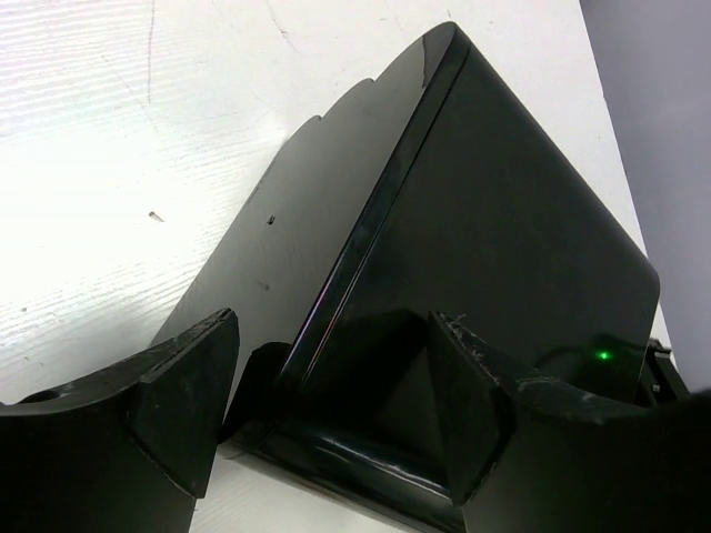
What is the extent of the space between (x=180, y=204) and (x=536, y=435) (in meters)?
0.272

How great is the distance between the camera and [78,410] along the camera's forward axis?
64 millimetres

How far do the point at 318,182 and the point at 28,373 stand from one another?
197 millimetres

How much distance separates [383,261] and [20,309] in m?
0.219

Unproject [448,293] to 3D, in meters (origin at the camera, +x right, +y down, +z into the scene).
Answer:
(0.035, 0.008, 0.152)

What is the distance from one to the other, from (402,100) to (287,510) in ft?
0.950

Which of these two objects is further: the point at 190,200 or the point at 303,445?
the point at 190,200

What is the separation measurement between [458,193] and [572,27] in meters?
0.536

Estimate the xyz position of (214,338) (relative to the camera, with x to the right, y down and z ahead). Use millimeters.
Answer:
(-37, 19, 123)

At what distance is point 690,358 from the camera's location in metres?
0.678

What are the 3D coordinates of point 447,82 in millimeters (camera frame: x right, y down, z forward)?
(37, -69, 159)

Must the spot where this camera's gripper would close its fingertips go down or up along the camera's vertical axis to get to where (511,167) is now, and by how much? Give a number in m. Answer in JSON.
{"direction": "up", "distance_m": 0.059}

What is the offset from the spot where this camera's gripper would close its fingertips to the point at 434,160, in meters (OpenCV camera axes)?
(0.036, -0.055, 0.003)

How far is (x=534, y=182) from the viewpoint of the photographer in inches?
7.40

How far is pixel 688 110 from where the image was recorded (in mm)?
560

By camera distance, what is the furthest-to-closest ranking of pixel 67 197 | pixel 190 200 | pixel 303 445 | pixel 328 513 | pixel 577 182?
pixel 328 513
pixel 190 200
pixel 67 197
pixel 577 182
pixel 303 445

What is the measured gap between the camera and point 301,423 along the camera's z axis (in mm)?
116

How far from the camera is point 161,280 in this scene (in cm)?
27.8

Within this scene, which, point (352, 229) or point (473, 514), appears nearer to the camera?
point (473, 514)

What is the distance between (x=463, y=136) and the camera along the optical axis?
0.162 metres

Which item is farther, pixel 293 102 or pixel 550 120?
pixel 550 120

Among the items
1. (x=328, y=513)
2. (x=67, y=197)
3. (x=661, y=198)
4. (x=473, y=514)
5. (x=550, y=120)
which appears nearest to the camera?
(x=473, y=514)

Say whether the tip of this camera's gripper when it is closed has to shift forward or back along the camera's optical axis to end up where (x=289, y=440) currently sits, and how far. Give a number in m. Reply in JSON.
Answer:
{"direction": "back", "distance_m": 0.034}

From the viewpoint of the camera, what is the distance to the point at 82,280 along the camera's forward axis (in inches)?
10.05

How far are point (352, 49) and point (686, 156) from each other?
19.71 inches

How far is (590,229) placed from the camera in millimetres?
213

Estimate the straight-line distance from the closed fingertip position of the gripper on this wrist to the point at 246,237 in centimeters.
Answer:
10.5
